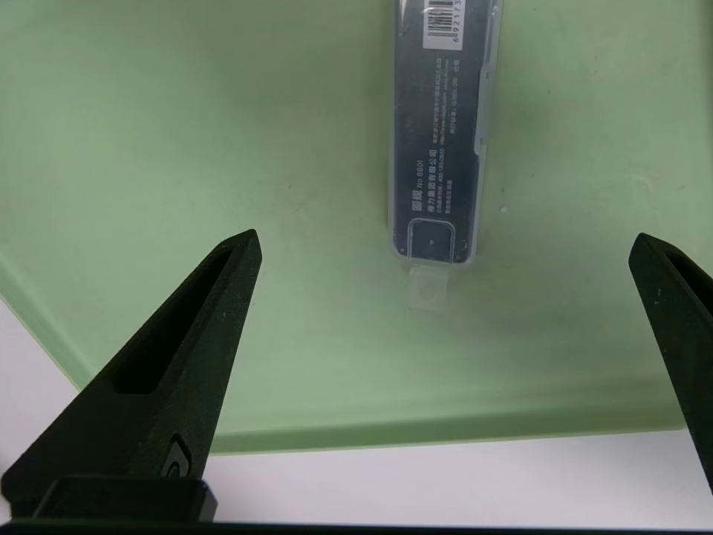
- checking depth order, the spot at pixel <394, 185> or the spot at pixel <267, 351> nearer the camera?
- the spot at pixel <394, 185>
- what is distance of the spot at pixel <285, 115> to the camera
- 8.0 in
- depth from camera for the spot at pixel <570, 26>
- 6.0 in
- Measure how far the spot at pixel <267, 351> and the spot at pixel <495, 240> are from each other.
- 5.8 in
- How far is the spot at pixel <664, 396> to the spot at pixel <394, 185>?
- 6.2 in
- the spot at pixel <134, 268> or the spot at pixel <495, 240> nearer to camera
- the spot at pixel <495, 240>
- How far does the camera sit from the spot at pixel <664, 396>?
- 8.2 in
- Distance from the spot at pixel <285, 115> to the spot at pixel <570, 26>?
- 4.4 in
